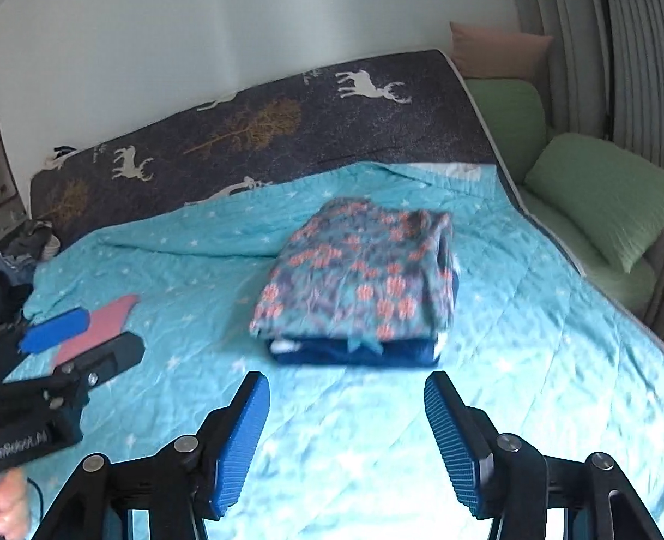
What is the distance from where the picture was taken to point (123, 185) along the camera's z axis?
1.114 m

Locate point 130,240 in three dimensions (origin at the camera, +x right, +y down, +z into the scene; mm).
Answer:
(-646, -104, 941)

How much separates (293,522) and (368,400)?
0.495 ft

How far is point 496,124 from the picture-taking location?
3.207 ft

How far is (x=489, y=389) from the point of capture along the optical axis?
328 millimetres

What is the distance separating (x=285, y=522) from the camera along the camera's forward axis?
22.7 cm

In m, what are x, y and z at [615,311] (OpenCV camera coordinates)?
(0.467, 0.059, 0.410)

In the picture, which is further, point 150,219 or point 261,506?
point 150,219

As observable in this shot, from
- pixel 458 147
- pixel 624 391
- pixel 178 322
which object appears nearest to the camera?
pixel 624 391

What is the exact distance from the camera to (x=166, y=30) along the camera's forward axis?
3.245ft

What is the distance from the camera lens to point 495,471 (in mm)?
58

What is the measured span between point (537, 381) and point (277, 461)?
0.302m

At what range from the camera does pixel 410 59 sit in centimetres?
105.2

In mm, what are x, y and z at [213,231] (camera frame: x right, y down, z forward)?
(-315, -106, 859)

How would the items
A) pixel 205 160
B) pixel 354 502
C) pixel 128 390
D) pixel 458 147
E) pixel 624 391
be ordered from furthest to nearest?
1. pixel 205 160
2. pixel 458 147
3. pixel 128 390
4. pixel 624 391
5. pixel 354 502

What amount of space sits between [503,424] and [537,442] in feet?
0.139

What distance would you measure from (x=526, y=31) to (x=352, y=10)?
723 millimetres

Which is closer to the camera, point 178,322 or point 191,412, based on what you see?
point 191,412

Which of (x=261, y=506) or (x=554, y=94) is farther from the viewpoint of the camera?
(x=554, y=94)

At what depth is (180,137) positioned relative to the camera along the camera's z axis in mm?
1123

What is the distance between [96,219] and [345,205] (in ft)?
3.639

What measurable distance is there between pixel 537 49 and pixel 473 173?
2.208 ft

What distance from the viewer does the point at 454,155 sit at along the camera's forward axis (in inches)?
36.13
